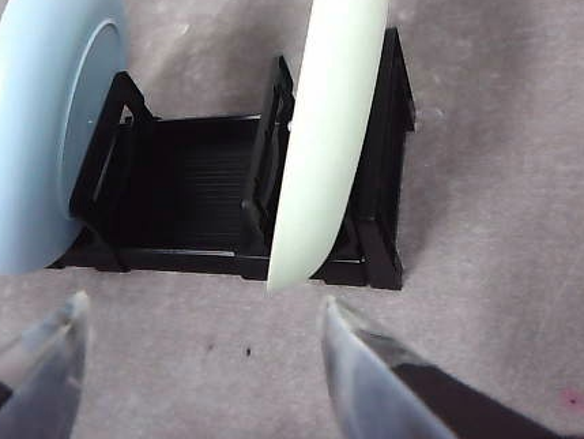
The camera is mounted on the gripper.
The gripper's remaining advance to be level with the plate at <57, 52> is 17.7 cm.
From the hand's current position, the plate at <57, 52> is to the left.
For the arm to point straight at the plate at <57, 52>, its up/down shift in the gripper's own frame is 3.2 cm up.
